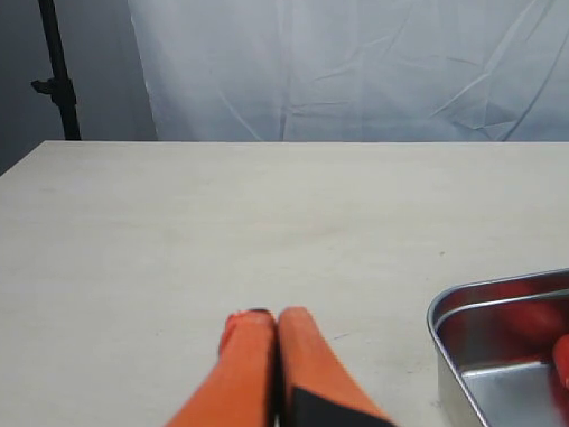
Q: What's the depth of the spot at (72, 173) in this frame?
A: 64.3 centimeters.
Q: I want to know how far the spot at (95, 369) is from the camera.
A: It's about 38.3 centimeters away.
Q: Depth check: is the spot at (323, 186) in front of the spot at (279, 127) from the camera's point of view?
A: yes
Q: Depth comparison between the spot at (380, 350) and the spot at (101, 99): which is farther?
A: the spot at (101, 99)
